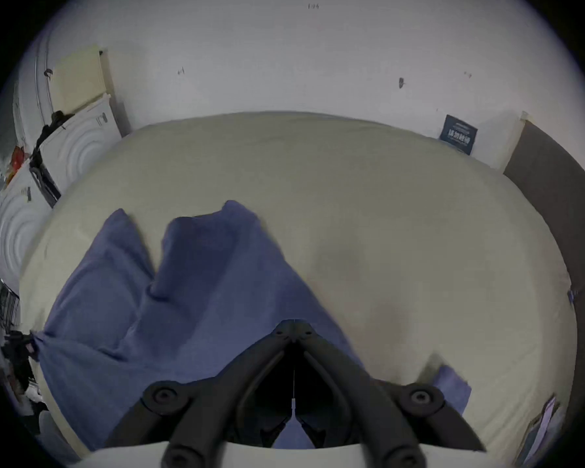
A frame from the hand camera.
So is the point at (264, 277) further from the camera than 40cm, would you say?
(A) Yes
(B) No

(B)

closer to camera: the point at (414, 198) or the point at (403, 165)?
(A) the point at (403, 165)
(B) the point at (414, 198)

(B)

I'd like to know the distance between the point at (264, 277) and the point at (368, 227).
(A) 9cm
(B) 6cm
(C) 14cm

(C)

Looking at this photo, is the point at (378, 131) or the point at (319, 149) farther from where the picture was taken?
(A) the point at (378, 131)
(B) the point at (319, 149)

(A)

